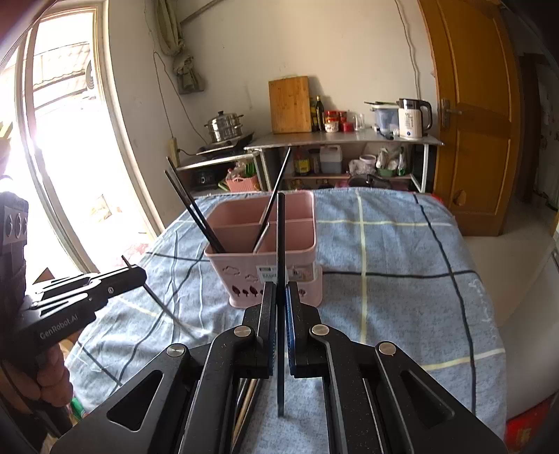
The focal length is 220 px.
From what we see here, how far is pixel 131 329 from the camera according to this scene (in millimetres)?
305

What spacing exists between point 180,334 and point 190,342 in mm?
26

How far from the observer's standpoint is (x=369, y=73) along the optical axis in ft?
3.596

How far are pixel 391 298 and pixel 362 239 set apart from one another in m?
0.149

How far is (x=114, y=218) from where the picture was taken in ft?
9.657

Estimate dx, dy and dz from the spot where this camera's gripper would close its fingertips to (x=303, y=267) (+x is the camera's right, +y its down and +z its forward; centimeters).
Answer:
(2.9, 0.3, 12.9)

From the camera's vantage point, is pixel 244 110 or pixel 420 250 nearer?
pixel 420 250

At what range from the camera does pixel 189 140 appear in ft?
5.148

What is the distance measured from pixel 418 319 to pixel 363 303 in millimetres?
87

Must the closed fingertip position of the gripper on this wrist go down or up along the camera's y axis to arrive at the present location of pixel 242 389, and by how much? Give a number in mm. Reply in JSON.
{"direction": "down", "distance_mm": 152}

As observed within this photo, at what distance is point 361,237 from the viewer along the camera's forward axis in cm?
40.2

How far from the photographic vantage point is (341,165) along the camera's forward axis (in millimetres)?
1454

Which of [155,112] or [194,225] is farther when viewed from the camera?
[155,112]

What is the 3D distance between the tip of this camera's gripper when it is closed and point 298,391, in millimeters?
164

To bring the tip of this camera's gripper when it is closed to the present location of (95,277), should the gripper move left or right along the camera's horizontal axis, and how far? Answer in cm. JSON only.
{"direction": "left", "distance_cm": 15.7}

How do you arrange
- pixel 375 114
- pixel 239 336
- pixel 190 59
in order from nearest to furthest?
pixel 239 336 → pixel 375 114 → pixel 190 59

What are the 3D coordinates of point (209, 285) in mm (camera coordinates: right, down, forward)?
(-126, 93, 374)

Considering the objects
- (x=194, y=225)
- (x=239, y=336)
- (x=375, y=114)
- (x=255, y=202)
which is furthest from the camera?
(x=375, y=114)

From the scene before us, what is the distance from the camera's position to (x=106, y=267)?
1.767 meters

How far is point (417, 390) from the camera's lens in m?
0.042

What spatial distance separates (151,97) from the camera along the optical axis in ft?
3.695

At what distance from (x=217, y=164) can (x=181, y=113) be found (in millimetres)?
575

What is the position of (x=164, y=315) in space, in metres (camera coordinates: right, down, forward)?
(-0.203, 0.144, 0.327)

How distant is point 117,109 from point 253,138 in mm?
1103

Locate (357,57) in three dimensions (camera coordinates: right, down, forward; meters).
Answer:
(0.562, -1.247, 1.051)

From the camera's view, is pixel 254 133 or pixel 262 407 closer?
pixel 262 407

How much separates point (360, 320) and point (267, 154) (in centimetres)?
127.3
